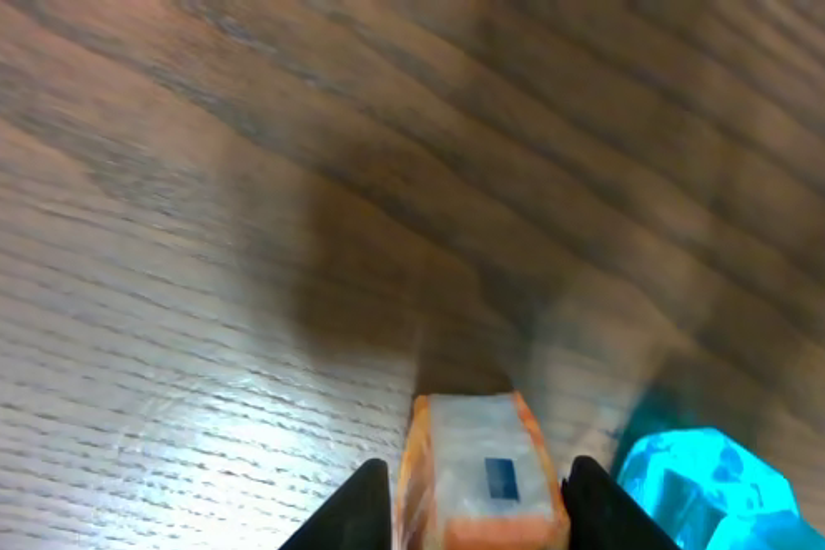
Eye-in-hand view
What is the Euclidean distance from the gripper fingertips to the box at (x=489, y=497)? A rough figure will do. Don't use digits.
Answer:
two centimetres
